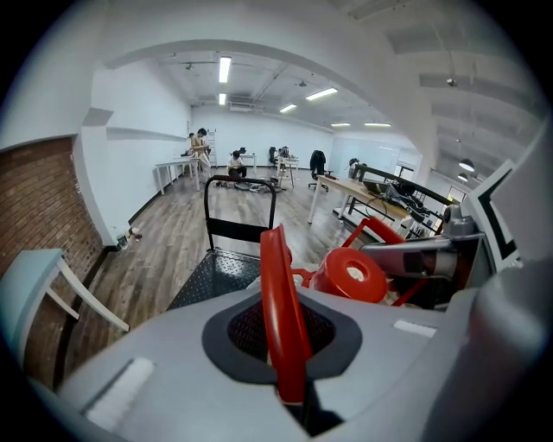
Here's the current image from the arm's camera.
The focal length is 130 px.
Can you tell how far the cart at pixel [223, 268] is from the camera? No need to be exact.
0.9 m
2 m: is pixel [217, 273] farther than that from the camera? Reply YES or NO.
NO
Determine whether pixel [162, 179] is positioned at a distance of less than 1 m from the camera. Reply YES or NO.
NO
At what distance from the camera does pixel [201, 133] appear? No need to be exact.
2.7 m
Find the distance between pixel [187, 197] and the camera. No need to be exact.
2.5 m
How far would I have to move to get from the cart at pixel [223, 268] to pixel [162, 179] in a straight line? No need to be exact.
3.3 m
